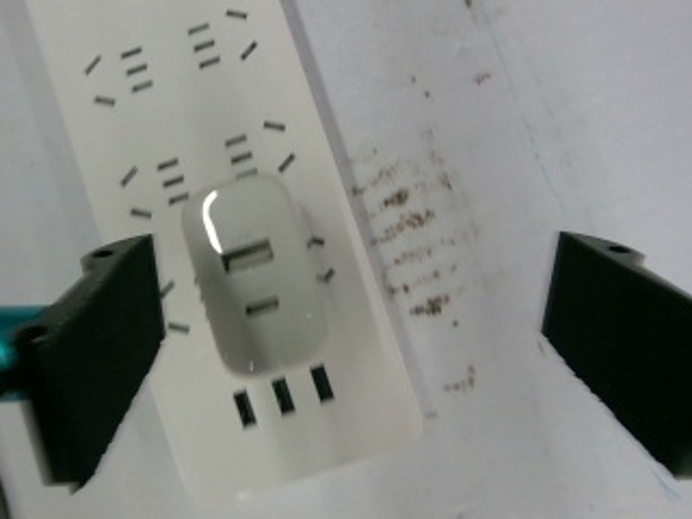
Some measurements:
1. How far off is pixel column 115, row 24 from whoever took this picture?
about 15.8 centimeters
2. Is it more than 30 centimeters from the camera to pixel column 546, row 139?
no
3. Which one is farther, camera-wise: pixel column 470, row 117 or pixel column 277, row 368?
pixel column 470, row 117
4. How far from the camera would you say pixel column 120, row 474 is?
about 18.2 centimeters
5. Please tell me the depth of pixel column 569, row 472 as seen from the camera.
about 19.5 centimeters
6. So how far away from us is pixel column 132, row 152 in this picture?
about 15.8 centimeters
